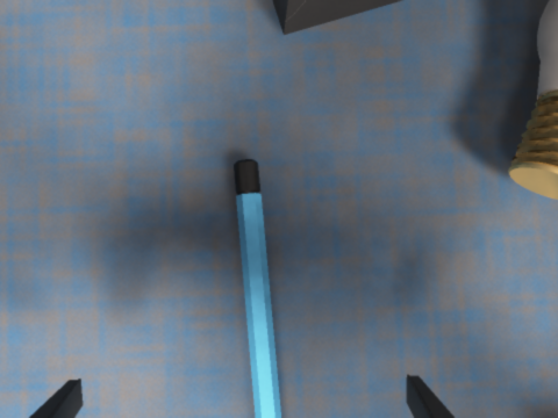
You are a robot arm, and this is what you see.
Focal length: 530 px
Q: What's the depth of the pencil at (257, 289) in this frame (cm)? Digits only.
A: 17.0
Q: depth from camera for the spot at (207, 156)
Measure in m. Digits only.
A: 0.181
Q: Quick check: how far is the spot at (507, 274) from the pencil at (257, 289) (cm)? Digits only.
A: 8.4
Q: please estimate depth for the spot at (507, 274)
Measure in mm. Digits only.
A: 182
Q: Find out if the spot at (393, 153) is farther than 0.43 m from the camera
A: no
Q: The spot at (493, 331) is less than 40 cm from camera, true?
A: yes
